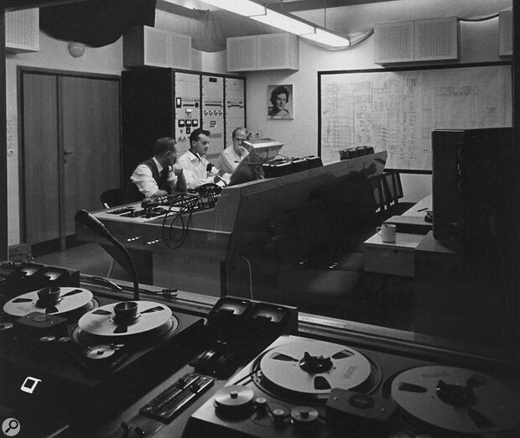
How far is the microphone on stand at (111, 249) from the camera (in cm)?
132.3
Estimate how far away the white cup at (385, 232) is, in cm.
270.5
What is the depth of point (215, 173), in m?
5.906
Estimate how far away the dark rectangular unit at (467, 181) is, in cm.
158.5
